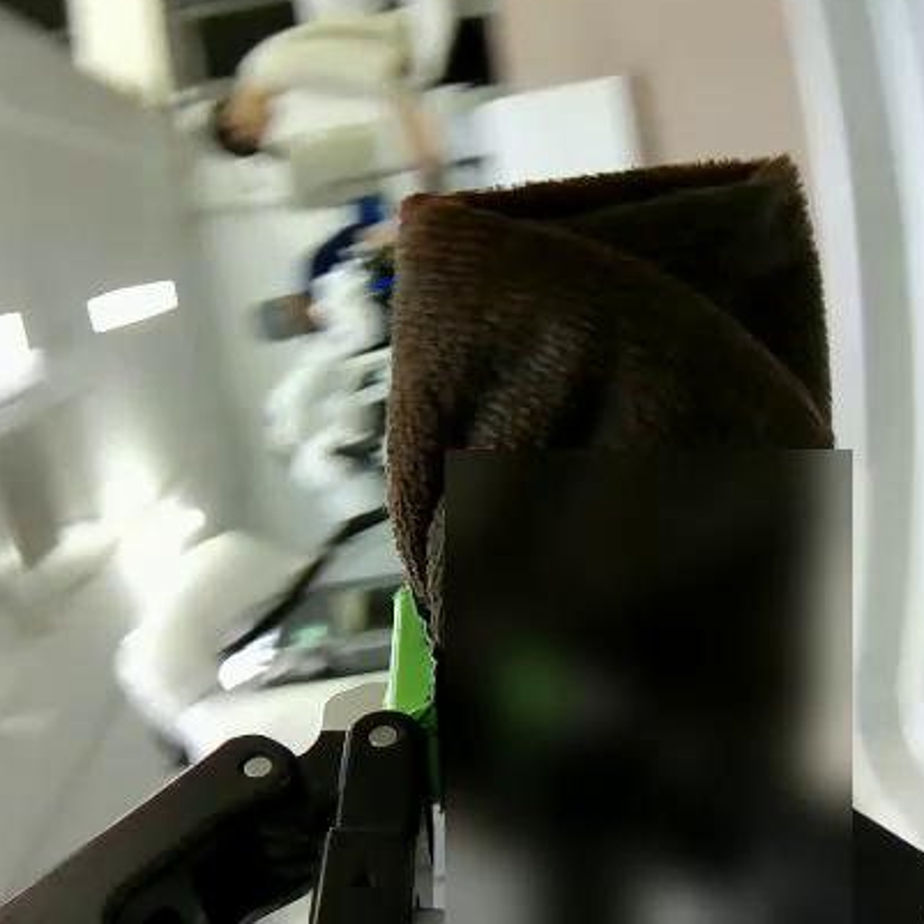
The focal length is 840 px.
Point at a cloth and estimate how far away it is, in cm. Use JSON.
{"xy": [620, 346], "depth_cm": 12.1}
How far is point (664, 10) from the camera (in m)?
0.434
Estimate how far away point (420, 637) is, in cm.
12.7
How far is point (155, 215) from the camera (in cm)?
496.4
